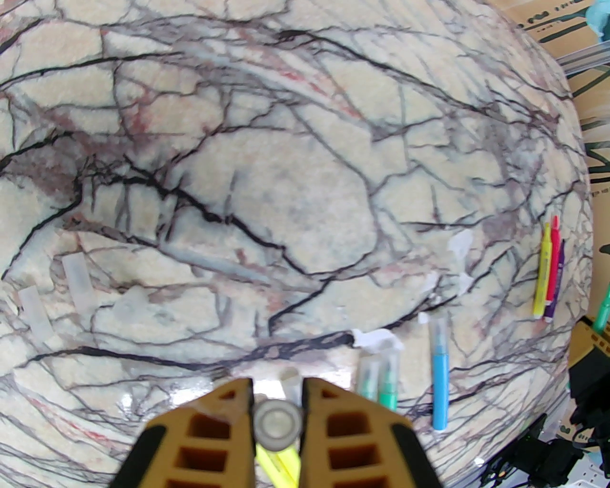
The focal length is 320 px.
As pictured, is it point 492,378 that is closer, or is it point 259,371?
point 259,371

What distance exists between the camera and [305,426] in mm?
64

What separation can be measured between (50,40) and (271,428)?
0.276m

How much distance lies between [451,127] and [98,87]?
289 mm

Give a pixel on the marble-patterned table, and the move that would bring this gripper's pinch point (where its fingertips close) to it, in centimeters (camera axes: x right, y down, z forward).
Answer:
(286, 190), offset (1.1, -7.3, 11.1)

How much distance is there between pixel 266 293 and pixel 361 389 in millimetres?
108

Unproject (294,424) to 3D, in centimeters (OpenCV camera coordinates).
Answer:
(0.4, 4.6, 6.7)

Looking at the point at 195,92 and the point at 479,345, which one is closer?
the point at 195,92

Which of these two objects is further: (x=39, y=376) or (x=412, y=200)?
(x=412, y=200)

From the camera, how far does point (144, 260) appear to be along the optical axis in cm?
18.0

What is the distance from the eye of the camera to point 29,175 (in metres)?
0.157

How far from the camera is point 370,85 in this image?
0.729 ft

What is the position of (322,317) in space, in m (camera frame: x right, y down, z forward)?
(0.031, 0.056, 0.209)

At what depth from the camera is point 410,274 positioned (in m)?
0.229

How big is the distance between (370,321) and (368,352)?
2.4cm

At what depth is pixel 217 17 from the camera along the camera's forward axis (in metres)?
0.191

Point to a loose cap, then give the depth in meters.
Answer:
(78, 286), 0.167 meters

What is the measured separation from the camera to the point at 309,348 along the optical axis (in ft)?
0.679

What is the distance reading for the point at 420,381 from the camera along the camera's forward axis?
23.5cm
